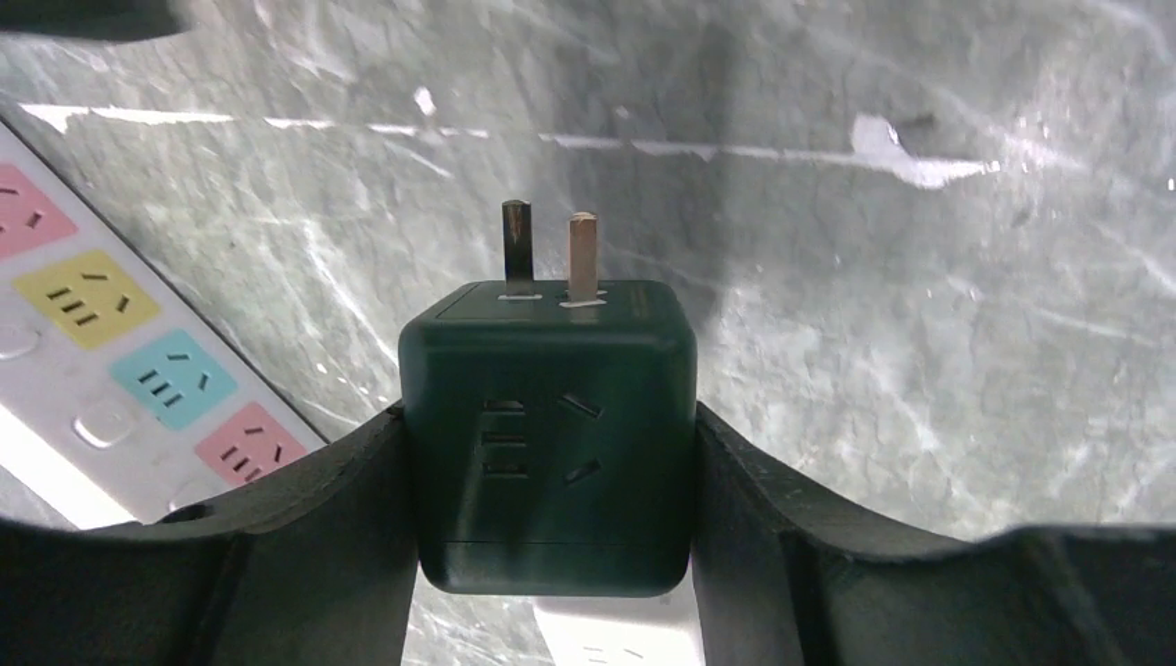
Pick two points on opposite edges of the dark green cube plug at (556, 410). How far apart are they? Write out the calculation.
Physical size ≈ 5.4 cm
Edge pixels: (405, 410), (694, 410)
Size in the image = 694 − 405 = 289 px
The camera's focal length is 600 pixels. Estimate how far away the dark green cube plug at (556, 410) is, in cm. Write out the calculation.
Depth = focal length × physical size ÷ size in the image = 600 × 5.4 ÷ 289 = 11.2 cm
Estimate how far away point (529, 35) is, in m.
0.16
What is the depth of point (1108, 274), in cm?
14.9
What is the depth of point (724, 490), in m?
0.10
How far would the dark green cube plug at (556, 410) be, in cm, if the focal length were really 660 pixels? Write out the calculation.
Depth = focal length × physical size ÷ size in the image = 660 × 5.4 ÷ 289 = 12.3 cm
